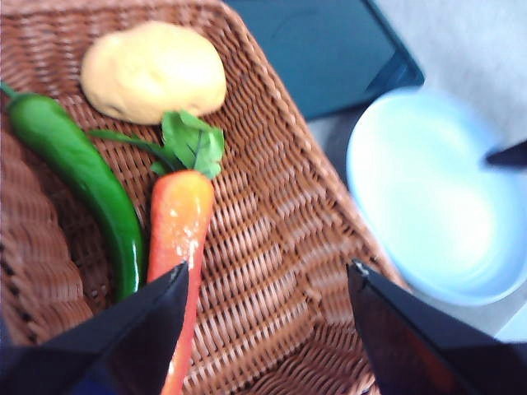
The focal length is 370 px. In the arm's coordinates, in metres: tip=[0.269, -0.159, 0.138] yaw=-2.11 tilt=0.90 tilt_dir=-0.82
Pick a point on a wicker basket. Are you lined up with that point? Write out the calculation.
Wicker basket: at (275, 333)
Going straight down, the gripper lands at: (203, 329)
Error right in the picture ≈ 0.051 m
Error up in the picture ≈ 0.002 m
Picture right, in the arm's axes = (cos(yaw), sin(yaw)) = (cos(-2.11), sin(-2.11)) = (-0.513, -0.858)
Picture up, in the arm's axes = (-sin(yaw), cos(yaw)) = (0.858, -0.513)
Move = error right · picture right + error up · picture up = 0.051 · (-0.513, -0.858) + 0.002 · (0.858, -0.513) = (-0.024, -0.045) m
Target = tip + move = (0.269, -0.159) + (-0.024, -0.045) = (0.245, -0.204) m
Length of the move = √((-0.024)² + (-0.045)²) = 0.051 m
Lined up (within 0.02 m)? 0.051 ≥ 0.02, so no
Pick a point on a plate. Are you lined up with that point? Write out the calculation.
Plate: at (445, 211)
Going straight down, the gripper lands at: (203, 329)
Error right in the picture ≈ 0.236 m
Error up in the picture ≈ 0.127 m
Picture right, in the arm's axes = (cos(yaw), sin(yaw)) = (cos(-2.11), sin(-2.11)) = (-0.513, -0.858)
Picture up, in the arm's axes = (-sin(yaw), cos(yaw)) = (0.858, -0.513)
Move = error right · picture right + error up · picture up = 0.236 · (-0.513, -0.858) + 0.127 · (0.858, -0.513) = (-0.012, -0.268) m
Target = tip + move = (0.269, -0.159) + (-0.012, -0.268) = (0.257, -0.427) m
Length of the move = √((-0.012)² + (-0.268)²) = 0.268 m
Lined up (within 0.02 m)? 0.268 ≥ 0.02, so no
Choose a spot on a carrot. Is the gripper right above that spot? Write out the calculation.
Carrot: at (184, 193)
Going straight down, the gripper lands at: (203, 329)
Error right in the picture ≈ -0.025 m
Error up in the picture ≈ 0.068 m
Picture right, in the arm's axes = (cos(yaw), sin(yaw)) = (cos(-2.11), sin(-2.11)) = (-0.513, -0.858)
Picture up, in the arm's axes = (-sin(yaw), cos(yaw)) = (0.858, -0.513)
Move = error right · picture right + error up · picture up = -0.025 · (-0.513, -0.858) + 0.068 · (0.858, -0.513) = (0.071, -0.013) m
Target = tip + move = (0.269, -0.159) + (0.071, -0.013) = (0.340, -0.172) m
Length of the move = √(0.071² + (-0.013)²) = 0.072 m
Lined up (within 0.02 m)? 0.072 ≥ 0.02, so no
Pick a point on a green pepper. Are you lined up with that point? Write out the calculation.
Green pepper: at (41, 123)
Going straight down, the gripper lands at: (203, 329)
Error right in the picture ≈ -0.110 m
Error up in the picture ≈ 0.103 m
Picture right, in the arm's axes = (cos(yaw), sin(yaw)) = (cos(-2.11), sin(-2.11)) = (-0.513, -0.858)
Picture up, in the arm's axes = (-sin(yaw), cos(yaw)) = (0.858, -0.513)
Move = error right · picture right + error up · picture up = -0.110 · (-0.513, -0.858) + 0.103 · (0.858, -0.513) = (0.145, 0.042) m
Target = tip + move = (0.269, -0.159) + (0.145, 0.042) = (0.414, -0.117) m
Length of the move = √(0.145² + 0.042²) = 0.151 m
Lined up (within 0.02 m)? 0.151 ≥ 0.02, so no
